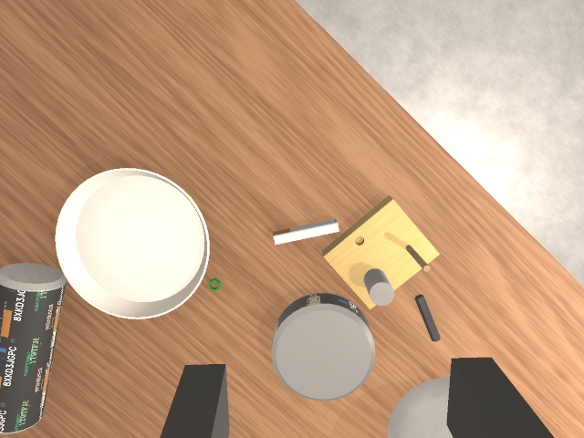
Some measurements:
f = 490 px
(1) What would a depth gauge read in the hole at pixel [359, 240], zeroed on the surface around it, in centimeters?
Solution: 0.7 centimetres
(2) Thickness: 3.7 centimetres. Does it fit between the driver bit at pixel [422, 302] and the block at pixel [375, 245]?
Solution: No
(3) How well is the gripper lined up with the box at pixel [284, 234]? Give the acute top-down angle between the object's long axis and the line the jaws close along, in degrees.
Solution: 11°
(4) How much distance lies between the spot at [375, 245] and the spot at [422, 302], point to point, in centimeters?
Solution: 6.9 centimetres
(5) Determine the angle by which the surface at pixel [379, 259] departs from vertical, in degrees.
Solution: 90°
